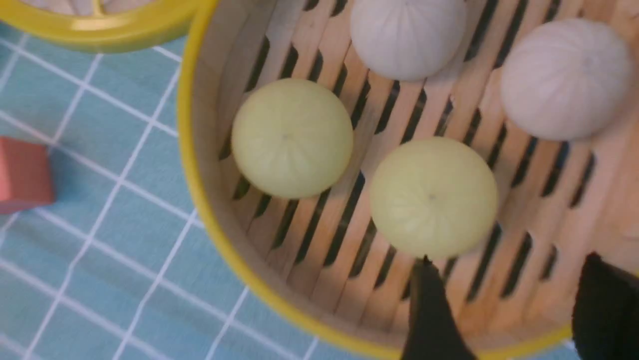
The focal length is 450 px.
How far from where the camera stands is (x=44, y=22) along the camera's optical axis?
0.841 feet

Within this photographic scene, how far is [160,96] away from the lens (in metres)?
0.27

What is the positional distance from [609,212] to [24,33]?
34.1 cm

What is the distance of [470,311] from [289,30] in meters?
0.17

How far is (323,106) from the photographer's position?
0.20 metres

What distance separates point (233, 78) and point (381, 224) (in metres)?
0.11

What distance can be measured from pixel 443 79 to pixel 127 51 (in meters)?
0.18

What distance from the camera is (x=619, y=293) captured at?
9.2cm

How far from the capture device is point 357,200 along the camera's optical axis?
231 mm

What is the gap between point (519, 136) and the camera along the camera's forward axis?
220mm

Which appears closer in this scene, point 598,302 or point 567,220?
point 598,302

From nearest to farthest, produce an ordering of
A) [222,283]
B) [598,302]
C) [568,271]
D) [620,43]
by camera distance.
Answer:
[598,302] < [620,43] < [568,271] < [222,283]

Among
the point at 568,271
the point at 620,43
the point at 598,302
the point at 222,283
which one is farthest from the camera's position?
the point at 222,283

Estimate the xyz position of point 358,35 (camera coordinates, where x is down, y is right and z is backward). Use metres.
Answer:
(-0.069, 0.013, -0.204)

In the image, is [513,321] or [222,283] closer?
[513,321]

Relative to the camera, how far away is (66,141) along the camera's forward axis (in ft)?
0.89

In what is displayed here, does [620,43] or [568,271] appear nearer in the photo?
[620,43]

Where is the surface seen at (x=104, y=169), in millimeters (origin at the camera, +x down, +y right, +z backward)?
(-11, -133, -269)

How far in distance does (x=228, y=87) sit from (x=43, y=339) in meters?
0.19

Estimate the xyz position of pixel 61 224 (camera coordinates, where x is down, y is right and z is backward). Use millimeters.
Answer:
(22, -159, -271)

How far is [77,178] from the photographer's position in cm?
27.1

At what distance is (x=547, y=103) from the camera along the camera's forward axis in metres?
0.19

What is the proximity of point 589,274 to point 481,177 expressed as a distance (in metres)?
0.10
